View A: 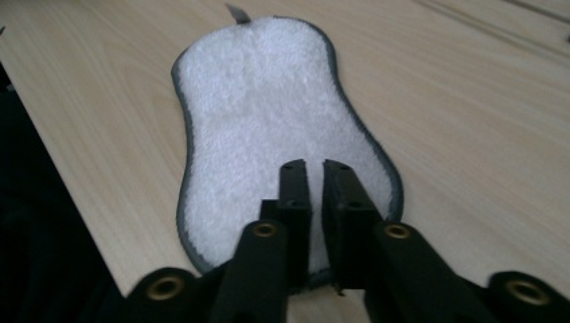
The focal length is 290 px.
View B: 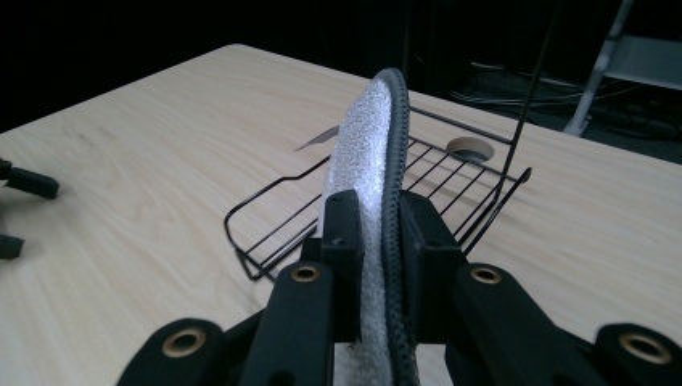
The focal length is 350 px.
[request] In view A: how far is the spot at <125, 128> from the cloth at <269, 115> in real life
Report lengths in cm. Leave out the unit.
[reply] 9.4
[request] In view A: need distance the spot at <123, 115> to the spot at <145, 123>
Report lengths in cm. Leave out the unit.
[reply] 2.0
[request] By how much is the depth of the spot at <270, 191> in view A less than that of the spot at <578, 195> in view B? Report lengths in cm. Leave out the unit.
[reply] 19.1
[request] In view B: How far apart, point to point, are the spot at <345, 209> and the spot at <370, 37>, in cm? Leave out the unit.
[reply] 144.5
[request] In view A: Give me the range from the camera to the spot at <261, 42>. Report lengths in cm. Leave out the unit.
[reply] 17.8
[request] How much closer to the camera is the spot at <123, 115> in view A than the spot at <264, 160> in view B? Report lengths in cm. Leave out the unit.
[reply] 20.5
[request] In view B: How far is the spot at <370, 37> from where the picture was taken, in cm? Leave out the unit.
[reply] 138.9
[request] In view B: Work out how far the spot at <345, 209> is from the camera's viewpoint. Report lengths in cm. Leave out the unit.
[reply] 9.3
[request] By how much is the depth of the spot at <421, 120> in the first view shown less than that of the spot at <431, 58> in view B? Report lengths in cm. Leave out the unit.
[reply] 127.6
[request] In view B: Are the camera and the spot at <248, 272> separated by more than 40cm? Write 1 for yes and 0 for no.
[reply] 0
